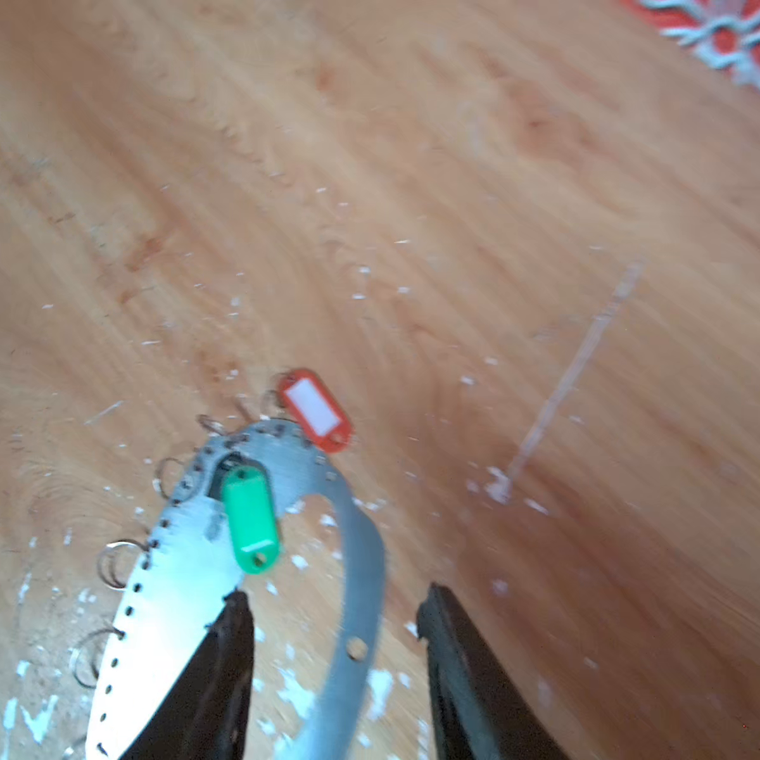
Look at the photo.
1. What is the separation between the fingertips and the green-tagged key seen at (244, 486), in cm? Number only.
13.2
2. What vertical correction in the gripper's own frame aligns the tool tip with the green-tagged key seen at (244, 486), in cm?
down: 5.8
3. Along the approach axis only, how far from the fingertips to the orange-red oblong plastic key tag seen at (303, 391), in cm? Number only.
14.7
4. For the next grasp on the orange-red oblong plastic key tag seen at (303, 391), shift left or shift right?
left
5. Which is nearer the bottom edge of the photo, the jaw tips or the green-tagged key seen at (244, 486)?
the jaw tips
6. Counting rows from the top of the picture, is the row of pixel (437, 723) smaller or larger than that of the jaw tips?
larger
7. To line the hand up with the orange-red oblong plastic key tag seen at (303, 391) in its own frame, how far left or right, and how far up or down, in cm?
left: 2.5 / down: 2.9
